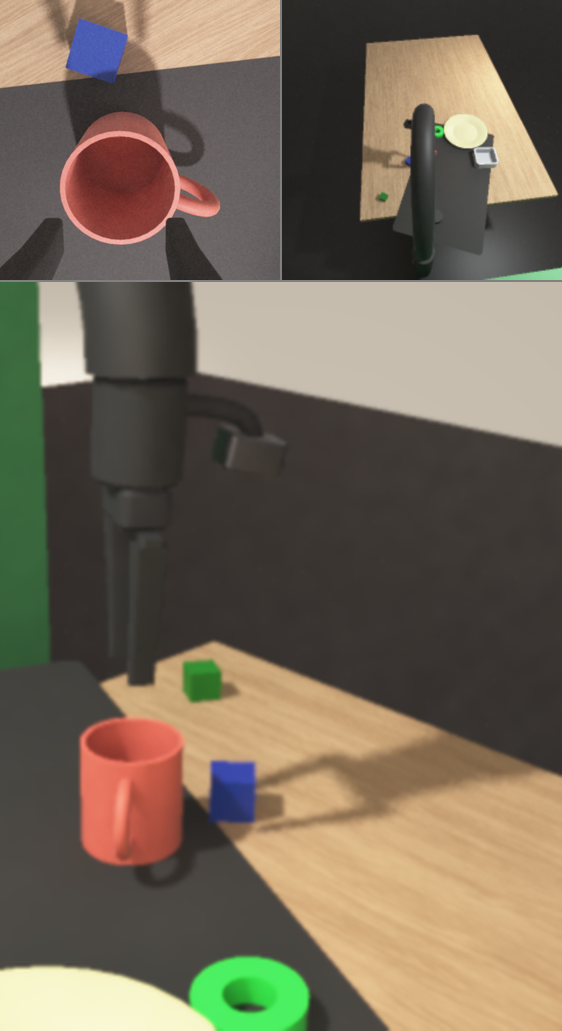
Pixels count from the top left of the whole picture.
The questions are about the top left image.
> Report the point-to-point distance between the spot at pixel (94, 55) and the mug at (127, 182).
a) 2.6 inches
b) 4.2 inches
b
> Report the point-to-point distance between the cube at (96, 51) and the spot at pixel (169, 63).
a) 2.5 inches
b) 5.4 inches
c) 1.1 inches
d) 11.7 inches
a
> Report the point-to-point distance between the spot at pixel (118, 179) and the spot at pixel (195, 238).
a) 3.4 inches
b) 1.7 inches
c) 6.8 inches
a
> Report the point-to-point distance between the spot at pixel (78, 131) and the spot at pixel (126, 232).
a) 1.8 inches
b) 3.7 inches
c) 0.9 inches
b
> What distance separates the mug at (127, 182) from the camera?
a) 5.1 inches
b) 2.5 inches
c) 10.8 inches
c
